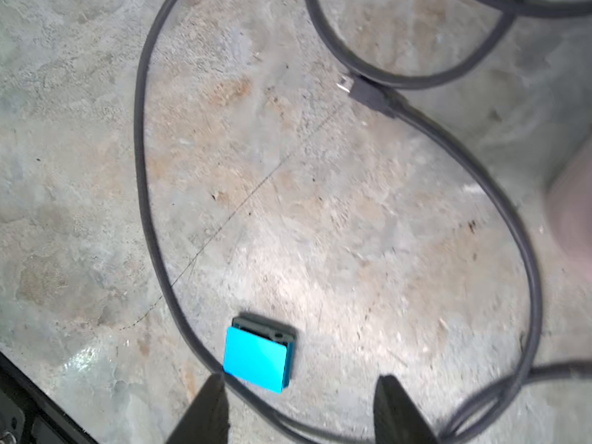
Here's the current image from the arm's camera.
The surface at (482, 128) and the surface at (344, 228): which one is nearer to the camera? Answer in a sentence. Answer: In this photo, of the surface at (482, 128) and the surface at (344, 228), the one closer to the camera is the surface at (482, 128).
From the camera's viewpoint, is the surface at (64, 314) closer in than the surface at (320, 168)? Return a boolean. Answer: False
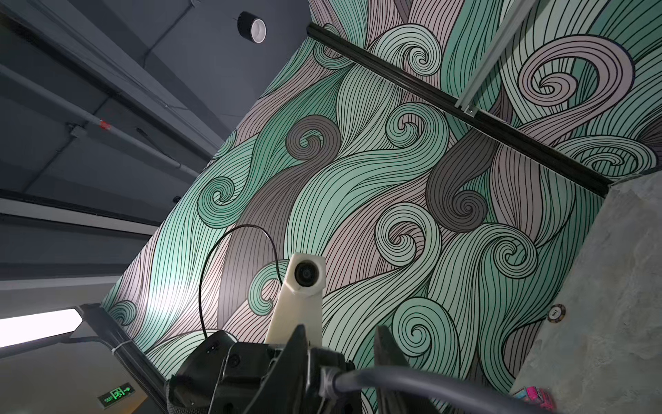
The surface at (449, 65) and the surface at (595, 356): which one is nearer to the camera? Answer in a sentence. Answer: In this photo, of the surface at (449, 65) and the surface at (595, 356), the one closer to the camera is the surface at (595, 356).
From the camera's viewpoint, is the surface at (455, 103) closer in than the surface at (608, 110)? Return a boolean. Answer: False
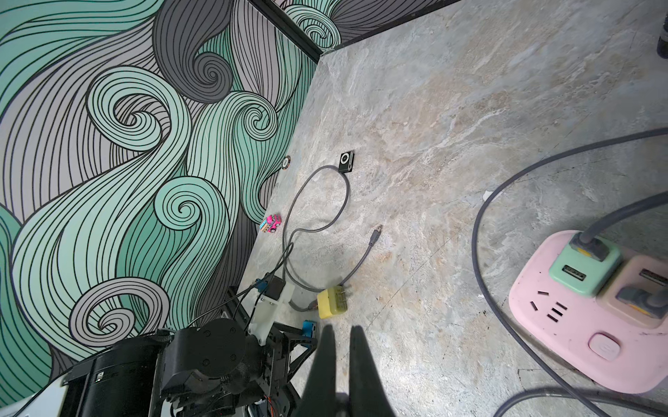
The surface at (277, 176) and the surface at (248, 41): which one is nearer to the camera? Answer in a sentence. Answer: In this photo, of the surface at (277, 176) and the surface at (248, 41), the one closer to the camera is the surface at (248, 41).
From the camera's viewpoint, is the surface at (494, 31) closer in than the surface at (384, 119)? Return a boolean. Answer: True
